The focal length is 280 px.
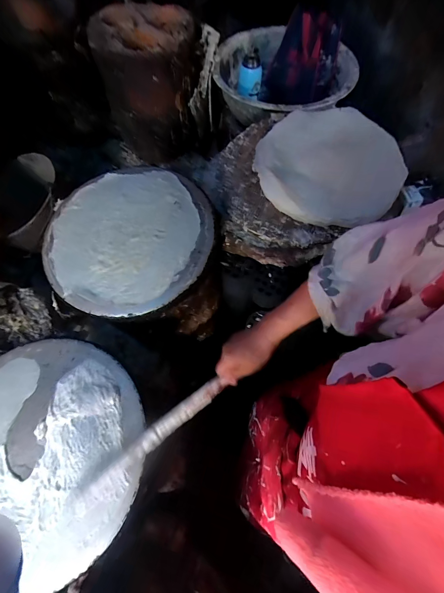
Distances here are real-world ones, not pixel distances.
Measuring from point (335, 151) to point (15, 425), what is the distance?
2.848 ft

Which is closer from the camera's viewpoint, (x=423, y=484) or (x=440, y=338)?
(x=423, y=484)

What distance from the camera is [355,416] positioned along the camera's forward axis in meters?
0.238

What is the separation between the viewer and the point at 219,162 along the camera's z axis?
769mm

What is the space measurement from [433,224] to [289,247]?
42.2cm

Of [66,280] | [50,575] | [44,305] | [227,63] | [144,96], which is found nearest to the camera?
[50,575]

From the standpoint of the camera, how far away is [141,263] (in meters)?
0.576

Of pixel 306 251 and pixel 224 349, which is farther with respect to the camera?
pixel 306 251

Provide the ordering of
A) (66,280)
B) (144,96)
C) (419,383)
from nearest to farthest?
1. (419,383)
2. (66,280)
3. (144,96)

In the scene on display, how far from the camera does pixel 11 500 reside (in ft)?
1.426

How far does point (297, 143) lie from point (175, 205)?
355 mm

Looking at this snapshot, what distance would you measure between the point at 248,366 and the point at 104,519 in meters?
0.321

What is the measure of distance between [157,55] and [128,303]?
77.2 centimetres

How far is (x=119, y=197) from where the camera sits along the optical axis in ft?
2.087

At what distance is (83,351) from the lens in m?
0.529

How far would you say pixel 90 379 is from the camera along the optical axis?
500mm

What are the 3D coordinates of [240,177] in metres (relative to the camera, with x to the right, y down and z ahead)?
(0.048, -0.314, 0.740)

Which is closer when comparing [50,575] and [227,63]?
[50,575]

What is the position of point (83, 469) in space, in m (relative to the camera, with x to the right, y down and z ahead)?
(-0.222, 0.276, 0.449)

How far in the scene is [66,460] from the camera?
45.2 cm

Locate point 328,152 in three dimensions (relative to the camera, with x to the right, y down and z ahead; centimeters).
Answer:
(25.7, -34.9, 68.0)

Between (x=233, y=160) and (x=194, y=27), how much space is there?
496 millimetres

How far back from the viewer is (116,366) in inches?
20.32
